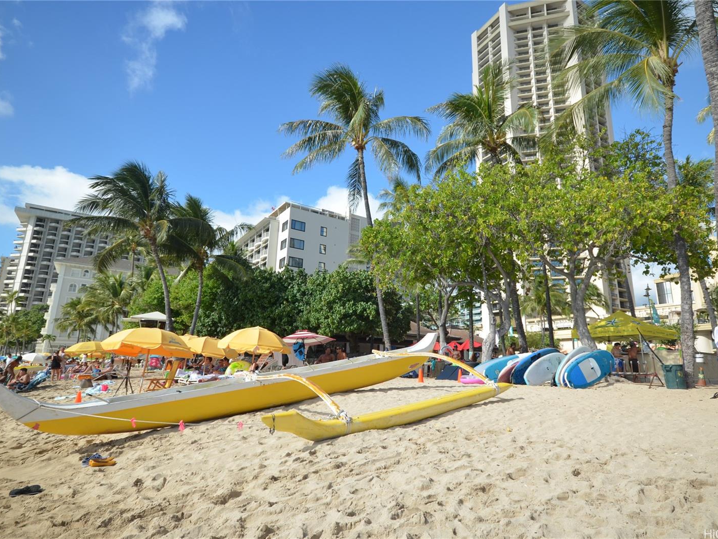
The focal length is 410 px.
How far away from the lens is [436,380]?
40.2 ft

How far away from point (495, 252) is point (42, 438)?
44.2 ft

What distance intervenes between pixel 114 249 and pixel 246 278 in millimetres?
7151

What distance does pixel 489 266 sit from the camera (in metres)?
16.5

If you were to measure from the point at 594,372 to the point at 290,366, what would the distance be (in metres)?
15.5

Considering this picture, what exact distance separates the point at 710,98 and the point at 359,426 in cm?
981

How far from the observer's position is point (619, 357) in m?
15.5

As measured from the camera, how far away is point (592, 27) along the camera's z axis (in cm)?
1178

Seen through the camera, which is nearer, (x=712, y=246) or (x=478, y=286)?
(x=712, y=246)

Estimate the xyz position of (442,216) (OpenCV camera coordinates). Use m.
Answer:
(2.88, -1.81, 14.08)

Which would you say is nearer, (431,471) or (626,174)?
(431,471)

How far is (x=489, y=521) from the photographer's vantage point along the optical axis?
10.4 feet

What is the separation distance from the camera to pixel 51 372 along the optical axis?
67.0 ft

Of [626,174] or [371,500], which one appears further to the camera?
[626,174]

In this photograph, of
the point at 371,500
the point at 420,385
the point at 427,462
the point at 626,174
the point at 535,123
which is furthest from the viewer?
the point at 535,123

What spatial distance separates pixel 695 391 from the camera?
9.37 meters

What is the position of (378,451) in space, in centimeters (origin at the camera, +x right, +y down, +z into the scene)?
(25, 225, 512)

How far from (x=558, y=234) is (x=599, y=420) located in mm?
7709

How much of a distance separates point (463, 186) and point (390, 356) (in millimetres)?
7073

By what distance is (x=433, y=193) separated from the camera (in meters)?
14.4

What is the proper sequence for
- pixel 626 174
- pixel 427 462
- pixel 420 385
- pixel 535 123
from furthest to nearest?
1. pixel 535 123
2. pixel 626 174
3. pixel 420 385
4. pixel 427 462

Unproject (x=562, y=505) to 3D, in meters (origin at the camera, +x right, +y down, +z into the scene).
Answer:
(1.65, 1.91, 3.30)

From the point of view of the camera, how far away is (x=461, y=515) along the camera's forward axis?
3.31m
